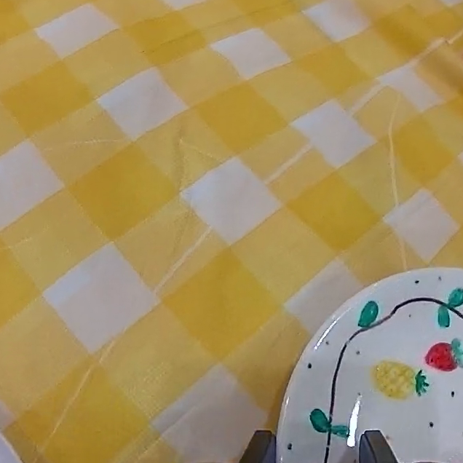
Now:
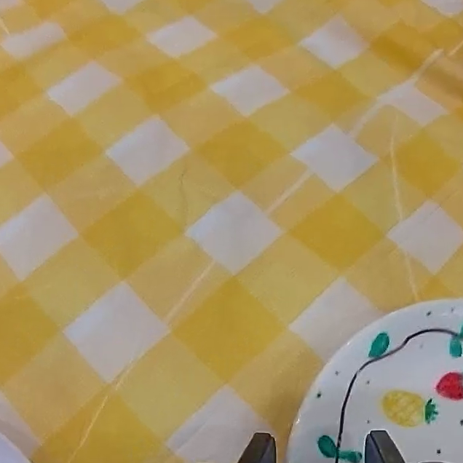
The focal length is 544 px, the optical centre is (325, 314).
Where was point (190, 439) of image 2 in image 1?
[179, 419]
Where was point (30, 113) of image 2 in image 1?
[16, 51]
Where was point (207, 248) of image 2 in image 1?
[202, 215]
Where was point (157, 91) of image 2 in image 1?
[155, 42]
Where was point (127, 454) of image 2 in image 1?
[112, 432]
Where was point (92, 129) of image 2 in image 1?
[84, 74]
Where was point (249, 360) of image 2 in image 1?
[243, 338]
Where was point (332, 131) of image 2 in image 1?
[332, 106]
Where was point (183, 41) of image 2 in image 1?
out of view
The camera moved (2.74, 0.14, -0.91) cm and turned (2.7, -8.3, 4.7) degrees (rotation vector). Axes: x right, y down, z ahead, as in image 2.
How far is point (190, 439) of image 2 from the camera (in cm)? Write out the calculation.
Same point in image 1: (179, 419)
Lens distortion: too large to triangulate
Depth ≈ 17.9 cm
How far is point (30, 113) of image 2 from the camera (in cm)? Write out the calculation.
Same point in image 1: (16, 51)
Lens distortion: too large to triangulate
Depth ≈ 21.6 cm
